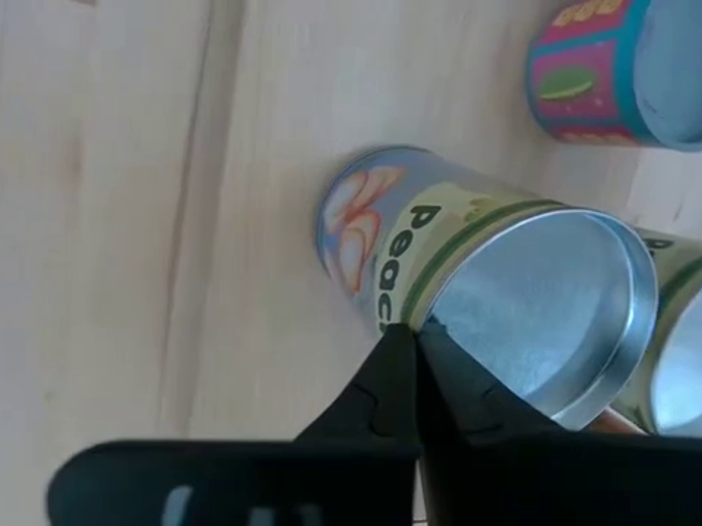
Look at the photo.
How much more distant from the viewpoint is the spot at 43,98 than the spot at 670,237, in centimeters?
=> 3.4 centimeters
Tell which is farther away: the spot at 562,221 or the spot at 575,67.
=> the spot at 575,67
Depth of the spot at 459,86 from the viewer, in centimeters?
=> 19.8 centimeters
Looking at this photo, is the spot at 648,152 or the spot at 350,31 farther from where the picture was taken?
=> the spot at 648,152
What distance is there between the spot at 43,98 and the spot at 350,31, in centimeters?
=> 12.6 centimeters
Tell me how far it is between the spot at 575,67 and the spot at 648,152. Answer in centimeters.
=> 15.2 centimeters
